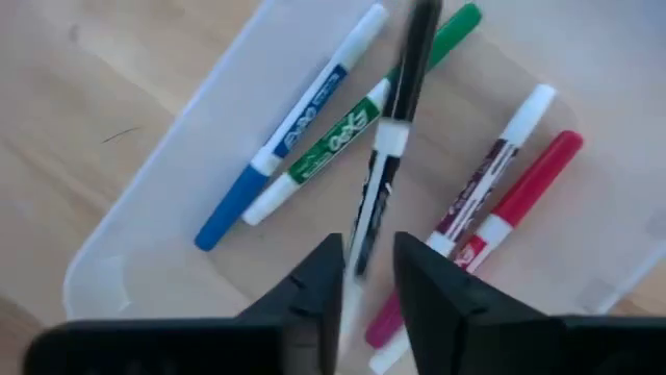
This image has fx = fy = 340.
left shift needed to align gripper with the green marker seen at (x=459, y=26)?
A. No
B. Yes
A. No
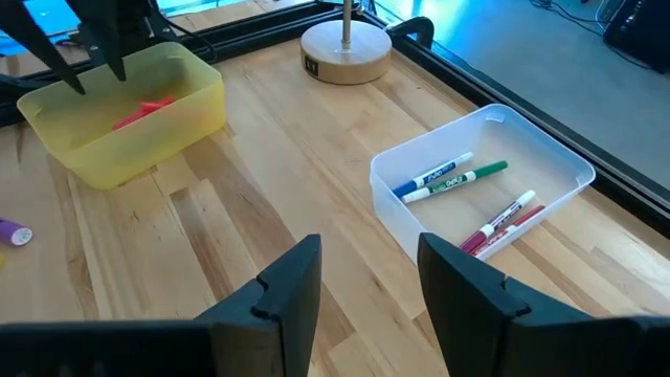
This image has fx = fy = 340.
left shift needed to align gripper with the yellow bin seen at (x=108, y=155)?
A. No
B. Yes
B. Yes
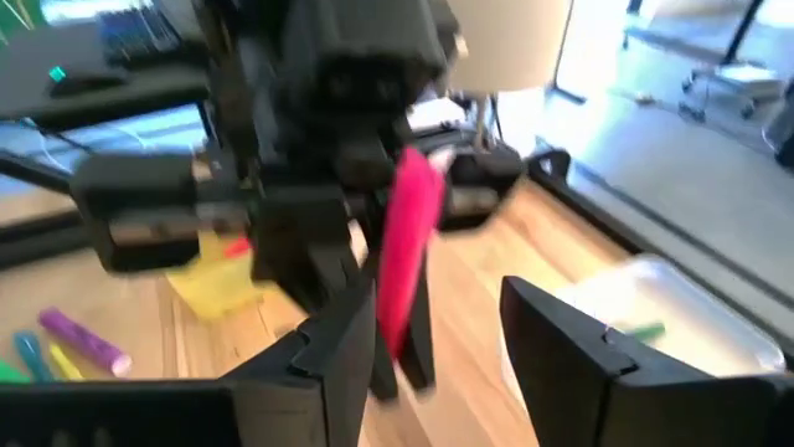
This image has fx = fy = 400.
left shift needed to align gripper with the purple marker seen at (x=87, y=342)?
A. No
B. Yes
B. Yes
